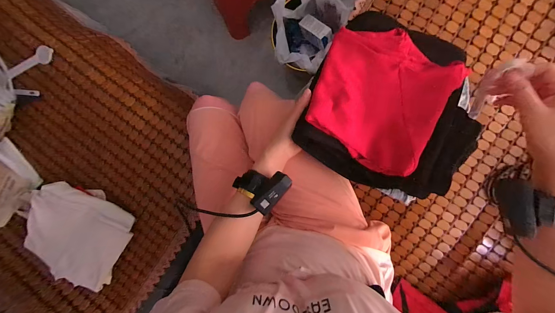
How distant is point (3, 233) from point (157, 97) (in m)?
0.542

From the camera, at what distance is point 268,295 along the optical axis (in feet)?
0.877

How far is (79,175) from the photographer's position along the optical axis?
555 millimetres

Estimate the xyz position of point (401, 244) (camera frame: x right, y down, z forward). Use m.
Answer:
(0.267, 0.190, 0.502)

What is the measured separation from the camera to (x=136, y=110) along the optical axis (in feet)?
1.802

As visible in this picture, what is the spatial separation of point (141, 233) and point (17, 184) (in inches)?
12.83

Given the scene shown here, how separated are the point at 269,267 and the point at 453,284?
395 millimetres

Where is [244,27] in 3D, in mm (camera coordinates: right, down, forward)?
(-127, -491, 890)

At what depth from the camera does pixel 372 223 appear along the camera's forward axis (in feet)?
1.512

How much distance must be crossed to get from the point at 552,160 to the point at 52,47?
90.2cm

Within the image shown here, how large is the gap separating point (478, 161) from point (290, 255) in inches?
16.20

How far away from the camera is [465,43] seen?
44.0 cm

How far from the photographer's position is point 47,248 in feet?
1.765

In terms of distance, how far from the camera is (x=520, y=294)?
0.994 ft

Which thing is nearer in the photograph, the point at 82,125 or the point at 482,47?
the point at 482,47

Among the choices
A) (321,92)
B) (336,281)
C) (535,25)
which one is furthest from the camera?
(535,25)

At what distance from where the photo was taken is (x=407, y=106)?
375 millimetres

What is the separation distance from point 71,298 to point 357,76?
0.830 m

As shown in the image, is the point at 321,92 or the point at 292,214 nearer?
the point at 321,92

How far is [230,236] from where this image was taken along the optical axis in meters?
0.358

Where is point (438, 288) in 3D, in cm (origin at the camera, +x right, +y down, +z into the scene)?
(33.6, 27.5, 48.5)

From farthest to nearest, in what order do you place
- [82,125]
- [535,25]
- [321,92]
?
[82,125], [535,25], [321,92]
